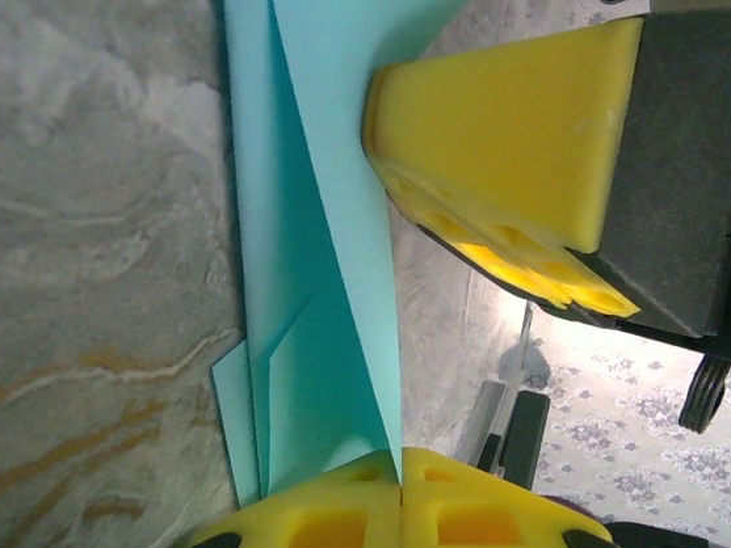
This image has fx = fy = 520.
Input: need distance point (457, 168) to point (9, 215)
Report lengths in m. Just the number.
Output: 0.059
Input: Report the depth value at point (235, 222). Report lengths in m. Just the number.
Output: 0.063
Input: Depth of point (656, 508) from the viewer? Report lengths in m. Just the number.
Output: 0.626
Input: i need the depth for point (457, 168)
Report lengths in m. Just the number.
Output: 0.080
